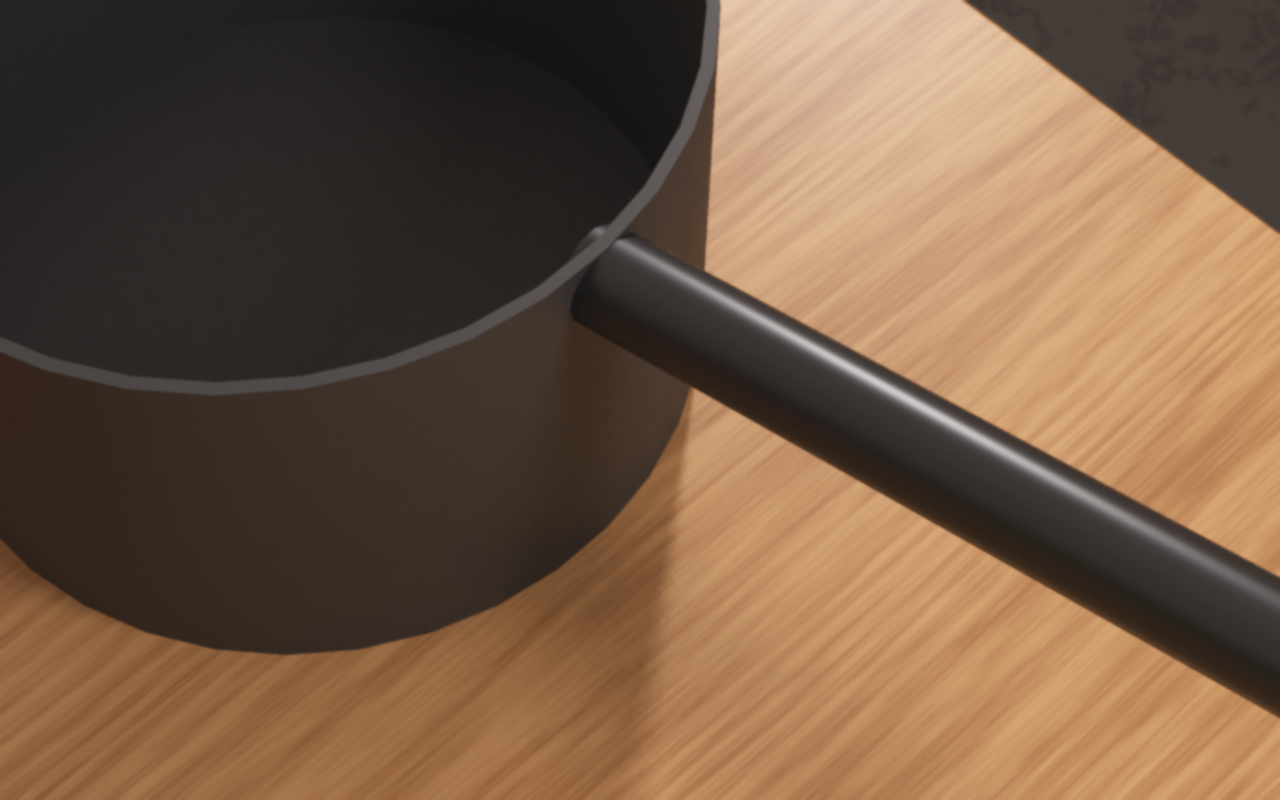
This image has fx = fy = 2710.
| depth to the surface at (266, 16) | 725 mm |
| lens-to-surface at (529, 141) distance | 704 mm |
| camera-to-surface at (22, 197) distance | 695 mm |
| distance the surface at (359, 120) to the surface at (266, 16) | 43 mm |
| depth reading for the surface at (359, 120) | 708 mm |
